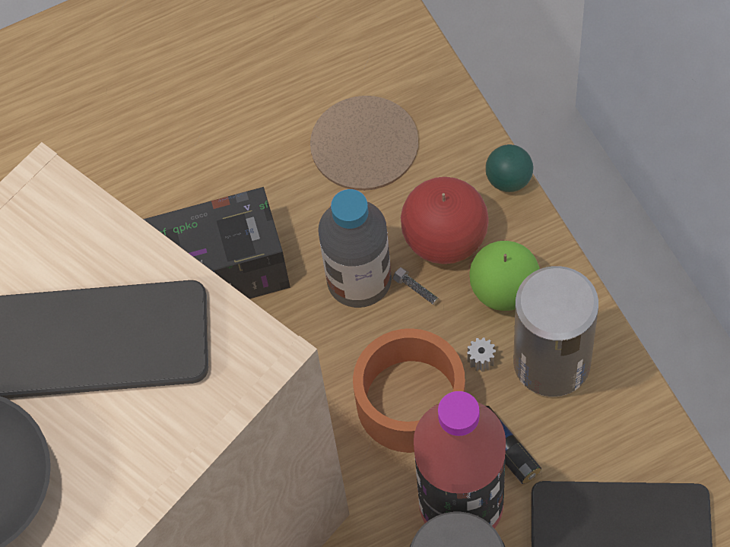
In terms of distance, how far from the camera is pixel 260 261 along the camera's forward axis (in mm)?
1519

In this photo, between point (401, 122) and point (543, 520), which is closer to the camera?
point (543, 520)

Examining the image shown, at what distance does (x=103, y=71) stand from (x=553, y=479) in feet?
1.918

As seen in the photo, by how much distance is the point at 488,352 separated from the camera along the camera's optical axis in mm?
1517

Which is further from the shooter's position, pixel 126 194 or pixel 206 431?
pixel 126 194

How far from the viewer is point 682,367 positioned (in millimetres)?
2240

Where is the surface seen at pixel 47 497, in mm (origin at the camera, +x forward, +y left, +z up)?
(1148, 204, -145)

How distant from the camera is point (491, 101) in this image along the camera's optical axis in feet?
7.994

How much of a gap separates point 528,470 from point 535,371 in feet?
0.267

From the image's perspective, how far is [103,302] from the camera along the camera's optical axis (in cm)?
120.1

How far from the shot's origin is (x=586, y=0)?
2201mm

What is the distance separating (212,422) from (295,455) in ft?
0.413

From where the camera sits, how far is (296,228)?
1603mm

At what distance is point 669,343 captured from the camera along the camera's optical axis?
2.257 metres

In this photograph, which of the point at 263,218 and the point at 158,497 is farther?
the point at 263,218

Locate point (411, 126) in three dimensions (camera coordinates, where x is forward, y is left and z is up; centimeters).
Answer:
(164.0, -4.3, 13.5)

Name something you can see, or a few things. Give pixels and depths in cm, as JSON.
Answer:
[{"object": "coaster", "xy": [364, 143], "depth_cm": 163.5}, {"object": "bottle", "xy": [355, 250], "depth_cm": 147.6}]

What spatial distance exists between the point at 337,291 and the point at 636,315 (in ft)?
2.687
